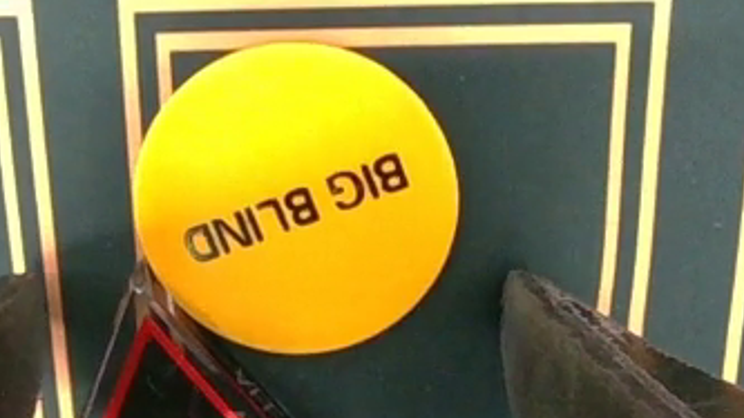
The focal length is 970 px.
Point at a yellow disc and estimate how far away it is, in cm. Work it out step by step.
Location: (296, 166)
Endpoints: (132, 197), (456, 197)
Size in pixels = 456 - 132 = 324 px
Real size ≈ 4.8 cm
Depth = focal length × real size / size in pixels = 970 × 4.8 / 324 = 14.4 cm
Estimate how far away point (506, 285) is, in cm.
14.9
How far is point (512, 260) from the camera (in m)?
0.149
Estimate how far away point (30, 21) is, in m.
0.142
